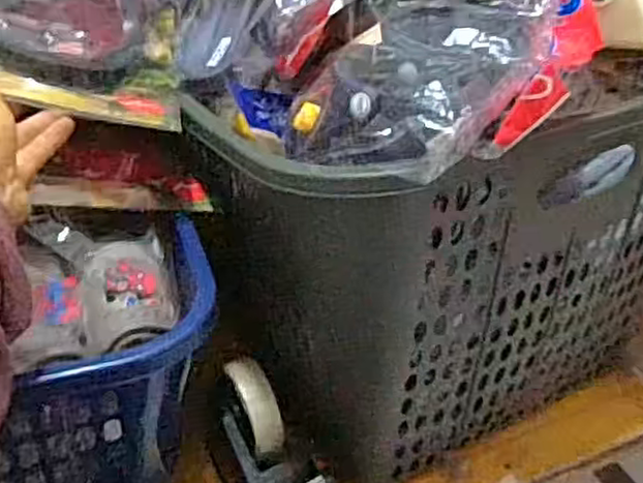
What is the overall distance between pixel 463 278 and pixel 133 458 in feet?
0.82

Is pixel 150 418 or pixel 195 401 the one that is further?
pixel 195 401

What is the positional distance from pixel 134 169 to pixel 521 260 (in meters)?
0.28

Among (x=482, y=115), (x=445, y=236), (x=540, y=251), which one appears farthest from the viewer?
(x=540, y=251)

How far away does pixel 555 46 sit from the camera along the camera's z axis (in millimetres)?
461

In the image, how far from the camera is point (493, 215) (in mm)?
459

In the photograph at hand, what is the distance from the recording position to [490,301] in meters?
0.52

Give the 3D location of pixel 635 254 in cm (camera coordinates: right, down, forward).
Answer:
(26.3, 1.1, 59.2)

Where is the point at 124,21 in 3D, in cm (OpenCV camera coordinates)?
(-16.1, -18.0, 57.6)

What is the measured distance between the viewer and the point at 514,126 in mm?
374

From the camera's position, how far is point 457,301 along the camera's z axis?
0.50 m

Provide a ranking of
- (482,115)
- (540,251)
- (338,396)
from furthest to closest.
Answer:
(338,396), (540,251), (482,115)

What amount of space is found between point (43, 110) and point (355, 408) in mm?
341

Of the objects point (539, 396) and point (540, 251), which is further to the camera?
point (539, 396)

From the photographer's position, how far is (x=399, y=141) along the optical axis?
38.2cm

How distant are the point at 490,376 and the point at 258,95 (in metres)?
0.29

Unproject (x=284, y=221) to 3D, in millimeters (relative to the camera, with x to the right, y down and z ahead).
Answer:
(-31, -18, 613)

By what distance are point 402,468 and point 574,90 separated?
1.110 feet

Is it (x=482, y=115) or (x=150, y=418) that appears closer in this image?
(x=482, y=115)

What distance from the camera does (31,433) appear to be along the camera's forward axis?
1.334ft

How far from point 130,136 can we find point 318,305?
21.0 centimetres

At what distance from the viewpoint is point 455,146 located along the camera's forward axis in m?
0.37

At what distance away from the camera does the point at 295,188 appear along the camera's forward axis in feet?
1.41
